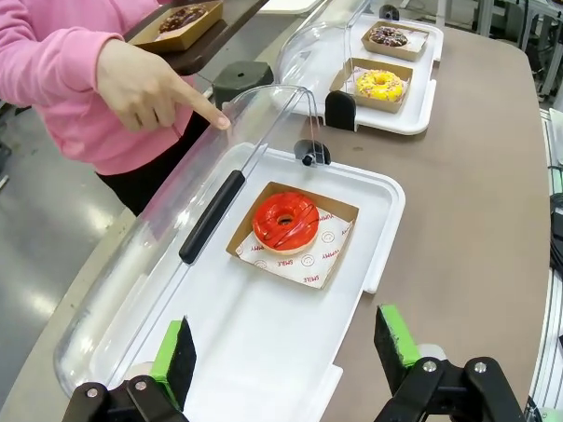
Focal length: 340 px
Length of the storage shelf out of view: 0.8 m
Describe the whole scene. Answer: A robot gripper with green-tipped fingers faces a white tray holding a red donut in a cardboard box, with a clear cover tilted open beside it. A person in a pink top points toward the tray while a brown tray with another boxed donut is held nearby. More donuts in boxes sit on another white tray further along the brown table.
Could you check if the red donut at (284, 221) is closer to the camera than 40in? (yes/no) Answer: yes
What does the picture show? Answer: It shows donuts in cardboard boxes on white trays with clear covers, with a person in pink pointing and a gripper in the foreground.
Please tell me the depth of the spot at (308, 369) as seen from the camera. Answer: about 14.5in
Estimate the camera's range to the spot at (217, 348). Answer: about 15.7in
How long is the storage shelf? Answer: The storage shelf is 0.8 m long.
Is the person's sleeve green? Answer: No, it's pink.
